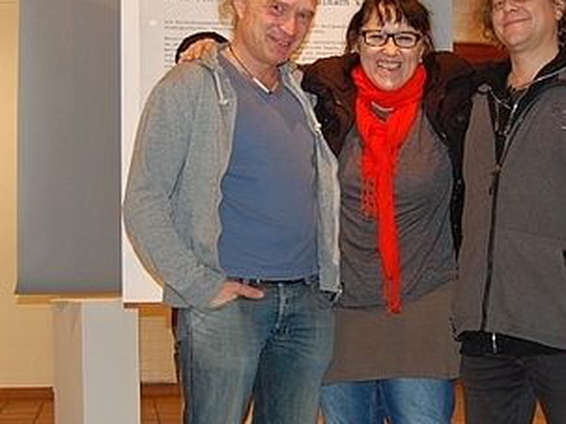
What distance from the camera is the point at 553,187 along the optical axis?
2324 mm

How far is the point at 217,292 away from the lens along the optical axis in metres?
2.31

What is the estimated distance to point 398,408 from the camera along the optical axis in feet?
8.27

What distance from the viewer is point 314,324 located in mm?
2461

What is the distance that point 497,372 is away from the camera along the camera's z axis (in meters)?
2.41

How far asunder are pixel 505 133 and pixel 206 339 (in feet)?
2.63

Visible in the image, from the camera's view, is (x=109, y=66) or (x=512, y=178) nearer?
(x=512, y=178)

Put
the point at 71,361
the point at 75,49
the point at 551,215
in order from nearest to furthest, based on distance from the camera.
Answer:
the point at 551,215 < the point at 75,49 < the point at 71,361

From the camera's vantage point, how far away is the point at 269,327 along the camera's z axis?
2411mm

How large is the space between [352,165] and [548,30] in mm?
537

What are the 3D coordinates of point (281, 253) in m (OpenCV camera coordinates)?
(0.00, 0.09, 2.40)

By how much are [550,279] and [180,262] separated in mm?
792

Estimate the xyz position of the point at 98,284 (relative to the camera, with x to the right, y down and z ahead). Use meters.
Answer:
(-0.56, 0.22, 3.32)

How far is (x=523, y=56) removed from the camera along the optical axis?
7.95 ft

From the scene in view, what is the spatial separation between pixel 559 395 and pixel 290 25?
0.99 m

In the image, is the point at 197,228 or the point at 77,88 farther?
the point at 77,88

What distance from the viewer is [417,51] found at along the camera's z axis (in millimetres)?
2499

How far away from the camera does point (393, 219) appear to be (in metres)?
2.49

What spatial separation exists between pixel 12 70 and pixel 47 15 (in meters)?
4.52

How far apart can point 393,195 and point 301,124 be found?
0.88 ft

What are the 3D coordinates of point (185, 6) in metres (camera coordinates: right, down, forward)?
(-0.28, -0.59, 3.18)

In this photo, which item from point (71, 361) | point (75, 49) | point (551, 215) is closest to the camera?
point (551, 215)
